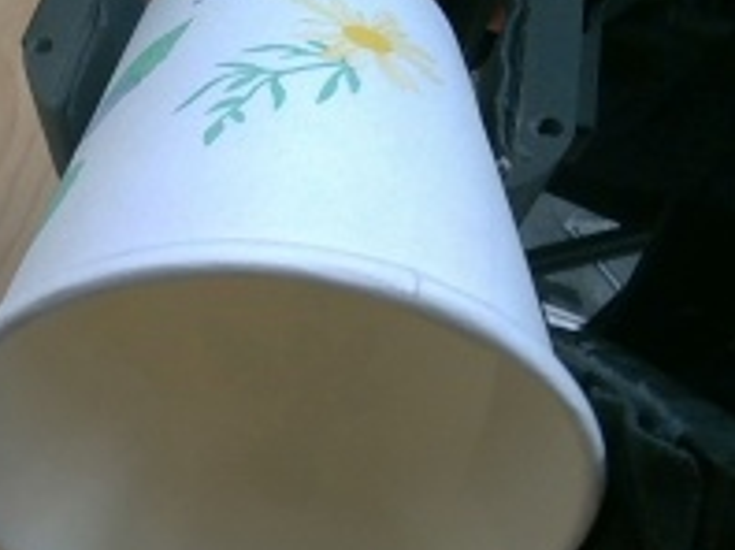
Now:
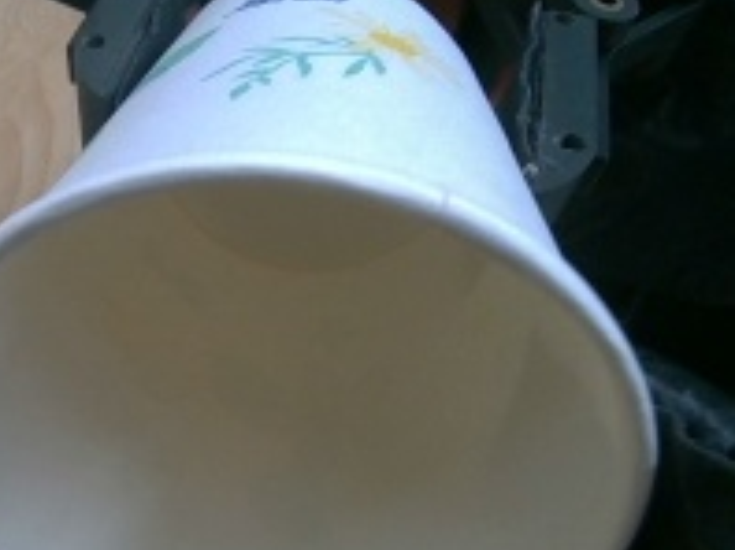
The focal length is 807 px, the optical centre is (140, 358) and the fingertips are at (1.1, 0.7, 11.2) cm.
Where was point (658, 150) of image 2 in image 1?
[685, 40]
